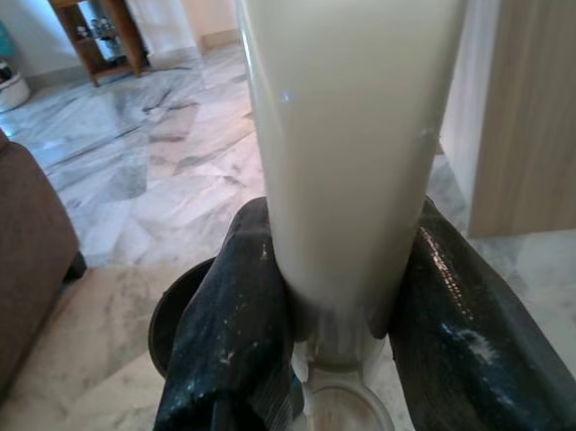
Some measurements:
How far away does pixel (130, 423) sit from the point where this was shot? 88.8 cm
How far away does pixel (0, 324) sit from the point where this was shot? 91.8 cm
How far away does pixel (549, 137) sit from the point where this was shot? 87.9 cm
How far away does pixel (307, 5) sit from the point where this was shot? 7.8 cm
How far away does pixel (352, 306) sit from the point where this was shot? 6.6 cm
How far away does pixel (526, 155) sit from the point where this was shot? 90.9 cm
